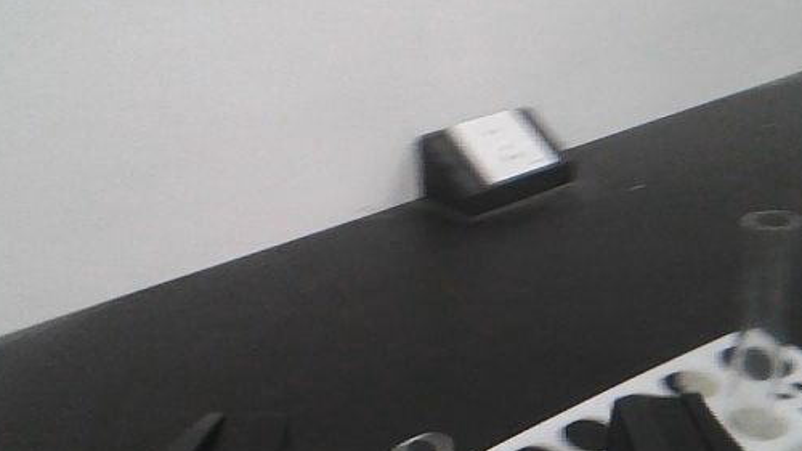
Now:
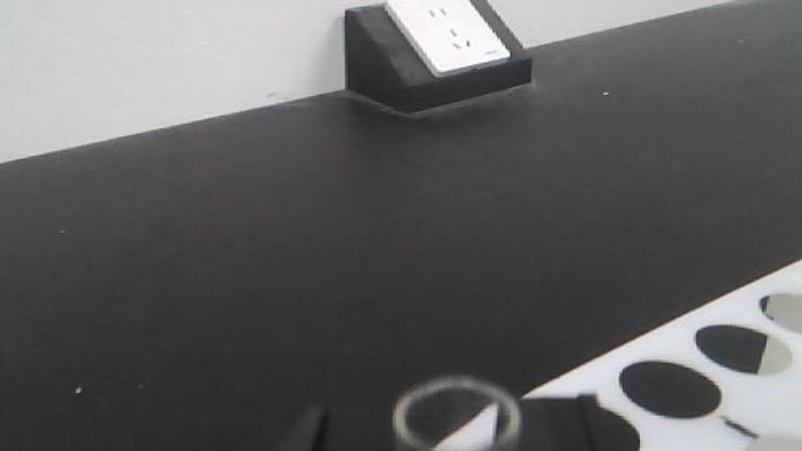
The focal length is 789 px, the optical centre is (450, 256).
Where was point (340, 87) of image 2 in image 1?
[418, 196]
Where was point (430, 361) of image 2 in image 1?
[477, 423]
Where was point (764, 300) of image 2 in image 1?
[670, 376]
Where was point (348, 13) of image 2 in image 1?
[422, 138]
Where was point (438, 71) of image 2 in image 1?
[491, 182]
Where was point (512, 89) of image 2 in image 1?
[555, 189]
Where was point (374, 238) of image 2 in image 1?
[439, 327]
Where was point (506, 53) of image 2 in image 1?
[547, 161]
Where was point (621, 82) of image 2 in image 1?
[652, 175]
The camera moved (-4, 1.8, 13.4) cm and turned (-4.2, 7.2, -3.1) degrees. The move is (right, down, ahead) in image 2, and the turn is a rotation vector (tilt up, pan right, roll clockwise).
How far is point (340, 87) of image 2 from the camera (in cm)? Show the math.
Match in image 1: (418, 196)
Lens distortion: small
Corrected for the turn = (418, 196) rotated by (4.2, -7.2, 3.1) degrees = (322, 132)
Parallax in y = 132 - 87 = 45 px
Pixels from centre = 132 - 256 = -124 px
Depth = (focal length * move down - pixels from centre * move ahead) / parallax = (789 * 1.8 - (-124) * 13.4) / 45 = (1420.2 - (-1661.6)) / 45 = 3081.8 / 45 = 68.5 cm
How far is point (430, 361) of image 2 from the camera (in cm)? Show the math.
Match in image 1: (477, 423)
Lens distortion: small
Corrected for the turn = (477, 423) rotated by (4.2, -7.2, 3.1) degrees = (370, 362)
Parallax in x = 370 - 430 = -60 px
Pixels from centre = 370 - 450 = -80 px
Depth = (focal length * move right - pixels from centre * move ahead) / parallax = (789 * (-4) - (-80) * 13.4) / (-60) = (-3156 - (-1072)) / (-60) = -2084 / (-60) = 34.7 cm
